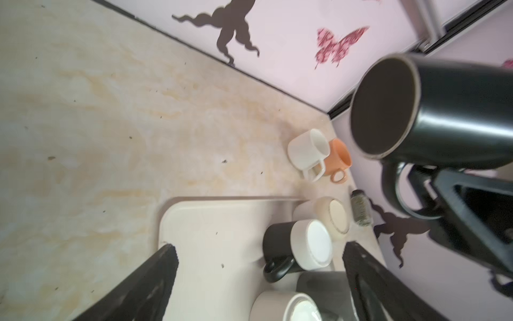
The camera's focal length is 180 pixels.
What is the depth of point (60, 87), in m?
0.259
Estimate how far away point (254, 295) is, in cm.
30.1
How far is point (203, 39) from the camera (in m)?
0.493
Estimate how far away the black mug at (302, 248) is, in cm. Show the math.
Physical span ≈ 12.3 cm
Endpoints: (263, 254), (331, 244)
Apparent span = √((331 − 263)² + (254 − 244)²) = 69 px
Depth = focal length × physical span / apparent span = 180 × 12.3 / 69 = 32.1 cm
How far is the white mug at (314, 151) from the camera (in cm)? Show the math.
Physical span ≈ 11.7 cm
Endpoints: (295, 167), (328, 141)
Apparent span = √((328 − 295)² + (167 − 141)²) = 42 px
Depth = focal length × physical span / apparent span = 180 × 11.7 / 42 = 50.1 cm
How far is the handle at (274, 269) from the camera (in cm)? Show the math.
Physical span ≈ 5.5 cm
Endpoints: (264, 277), (293, 256)
Apparent span = √((293 − 264)² + (277 − 256)²) = 36 px
Depth = focal length × physical span / apparent span = 180 × 5.5 / 36 = 27.5 cm
